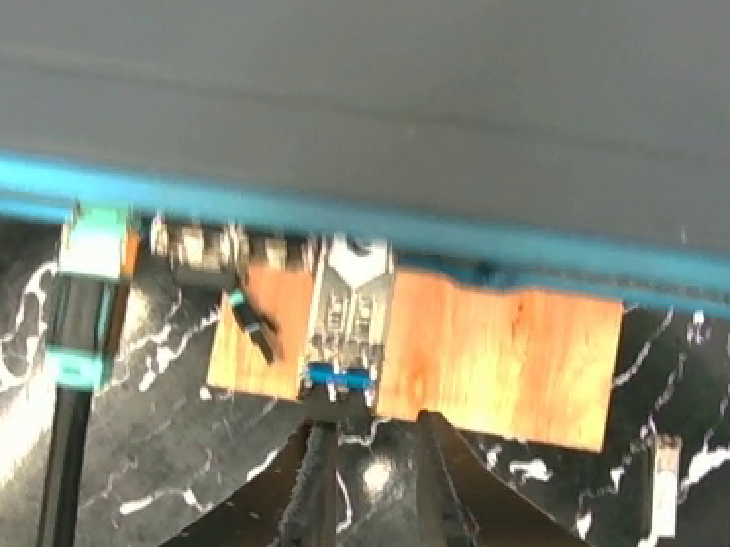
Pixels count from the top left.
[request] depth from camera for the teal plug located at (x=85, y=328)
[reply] 14.3 cm
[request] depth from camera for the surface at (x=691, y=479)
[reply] 43.1 cm
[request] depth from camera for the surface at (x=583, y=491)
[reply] 42.8 cm
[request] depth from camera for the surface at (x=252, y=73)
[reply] 12.6 cm
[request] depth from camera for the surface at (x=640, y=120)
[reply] 12.5 cm
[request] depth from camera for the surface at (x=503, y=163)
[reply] 12.4 cm
